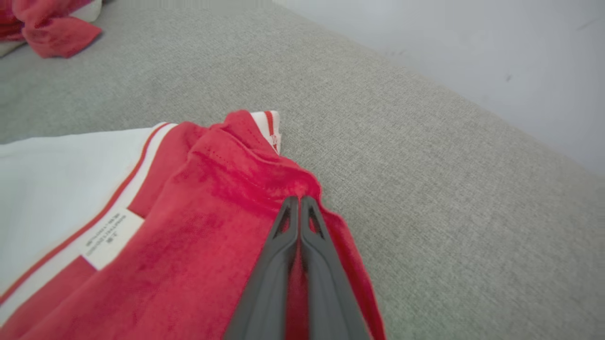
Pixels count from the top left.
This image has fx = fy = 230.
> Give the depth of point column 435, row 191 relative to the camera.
13.2 centimetres
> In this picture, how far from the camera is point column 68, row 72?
17.7 centimetres
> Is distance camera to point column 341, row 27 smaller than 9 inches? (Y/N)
N
